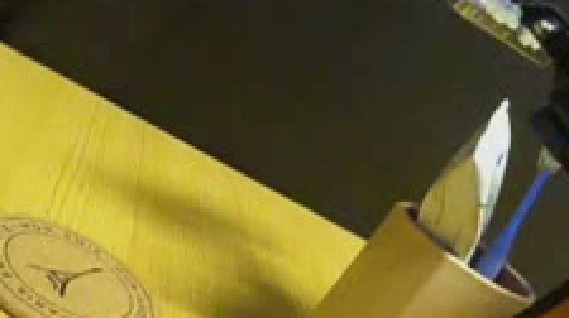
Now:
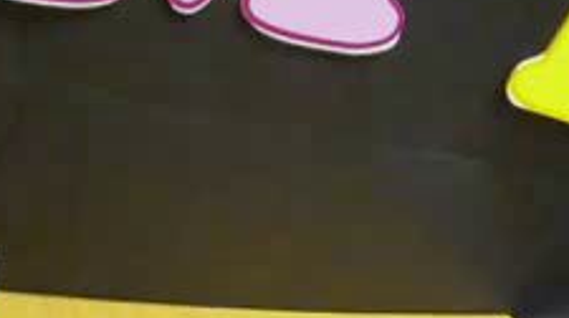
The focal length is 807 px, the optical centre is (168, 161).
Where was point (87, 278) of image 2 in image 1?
[290, 149]
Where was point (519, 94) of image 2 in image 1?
out of view
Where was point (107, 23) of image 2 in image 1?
out of view
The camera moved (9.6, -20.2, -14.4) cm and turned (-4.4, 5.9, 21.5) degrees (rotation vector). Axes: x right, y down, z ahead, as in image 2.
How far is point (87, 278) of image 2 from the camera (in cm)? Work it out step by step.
Match in image 1: (290, 149)
Lens distortion: too large to triangulate
Estimated depth ≈ 75.5 cm
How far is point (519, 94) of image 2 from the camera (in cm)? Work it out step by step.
Match in image 1: out of view, so can't triangulate
Estimated depth ≈ 73.8 cm
